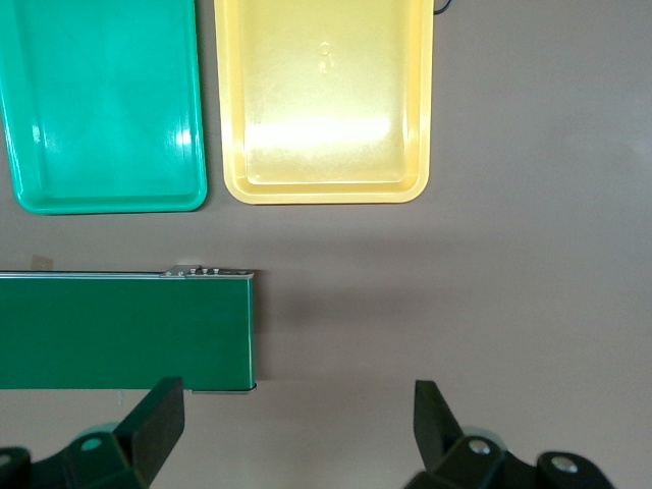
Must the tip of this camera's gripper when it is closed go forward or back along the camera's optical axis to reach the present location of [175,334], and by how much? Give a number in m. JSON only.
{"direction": "forward", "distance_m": 0.334}

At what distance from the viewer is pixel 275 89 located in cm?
51.2

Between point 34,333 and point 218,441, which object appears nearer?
point 34,333

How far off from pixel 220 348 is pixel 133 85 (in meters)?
0.361

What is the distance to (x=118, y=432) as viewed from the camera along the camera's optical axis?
4.49 inches

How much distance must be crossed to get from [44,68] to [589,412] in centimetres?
90.8

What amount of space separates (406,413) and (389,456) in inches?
3.07

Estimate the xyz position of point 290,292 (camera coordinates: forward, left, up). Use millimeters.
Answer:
(559, 53, -66)

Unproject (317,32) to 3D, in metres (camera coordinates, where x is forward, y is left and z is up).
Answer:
(0.500, 0.014, 0.273)

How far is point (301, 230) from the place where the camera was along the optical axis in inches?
21.42

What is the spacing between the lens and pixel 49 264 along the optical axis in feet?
1.806

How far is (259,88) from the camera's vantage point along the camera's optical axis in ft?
1.678

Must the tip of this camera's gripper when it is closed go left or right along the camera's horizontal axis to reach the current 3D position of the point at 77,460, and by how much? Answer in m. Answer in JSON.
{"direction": "left", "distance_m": 0.053}

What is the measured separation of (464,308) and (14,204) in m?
0.643

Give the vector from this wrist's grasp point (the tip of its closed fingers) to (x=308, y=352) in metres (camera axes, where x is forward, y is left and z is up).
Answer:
(0.410, 0.019, -0.096)

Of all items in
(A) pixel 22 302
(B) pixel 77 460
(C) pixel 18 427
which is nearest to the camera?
(B) pixel 77 460

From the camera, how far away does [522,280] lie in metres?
0.558

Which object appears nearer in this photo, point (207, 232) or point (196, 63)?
point (196, 63)

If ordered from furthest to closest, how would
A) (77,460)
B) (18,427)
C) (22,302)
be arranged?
(18,427) > (22,302) > (77,460)

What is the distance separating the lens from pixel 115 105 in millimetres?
515

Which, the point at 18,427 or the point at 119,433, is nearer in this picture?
the point at 119,433

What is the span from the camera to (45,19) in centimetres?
49.7

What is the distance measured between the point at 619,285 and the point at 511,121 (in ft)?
0.935

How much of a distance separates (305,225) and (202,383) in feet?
0.809

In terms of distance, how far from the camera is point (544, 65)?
20.08 inches

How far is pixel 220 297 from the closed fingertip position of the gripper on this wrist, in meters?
0.351

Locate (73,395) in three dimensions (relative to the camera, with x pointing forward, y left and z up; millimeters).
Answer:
(583, 380, -224)
